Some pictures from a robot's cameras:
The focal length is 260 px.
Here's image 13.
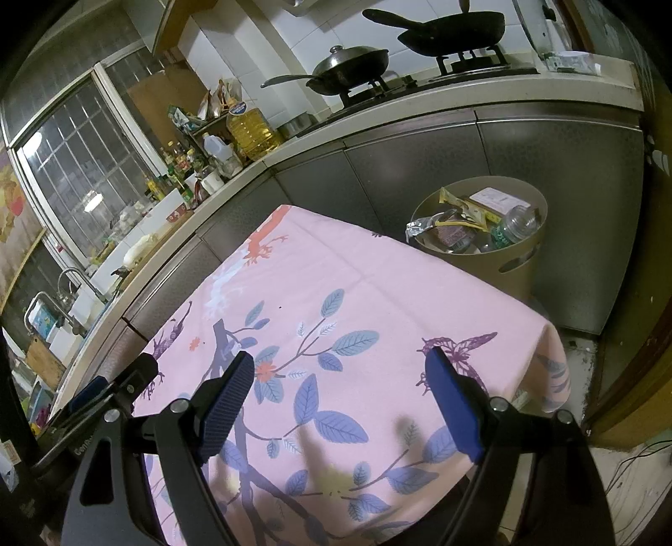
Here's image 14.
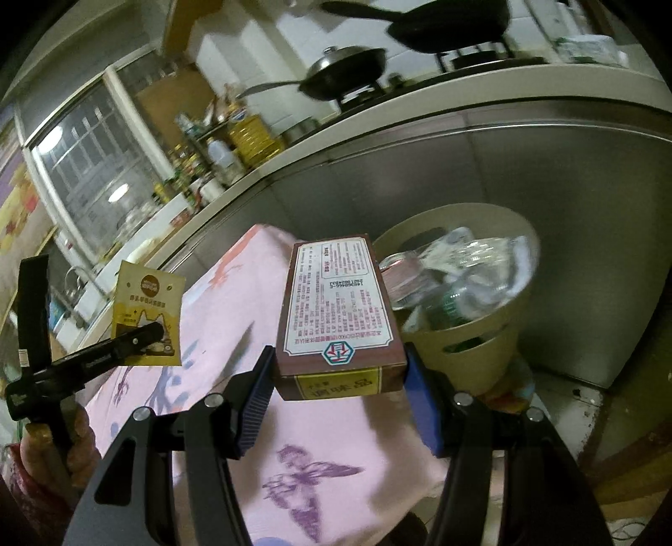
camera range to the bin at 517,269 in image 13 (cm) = 27.0
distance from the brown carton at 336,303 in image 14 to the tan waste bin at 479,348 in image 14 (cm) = 15.4
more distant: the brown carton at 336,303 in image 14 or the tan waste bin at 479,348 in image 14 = tan waste bin
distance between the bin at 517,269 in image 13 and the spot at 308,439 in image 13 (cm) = 30.6
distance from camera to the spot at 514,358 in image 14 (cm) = 31.1
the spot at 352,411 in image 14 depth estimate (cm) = 15.5
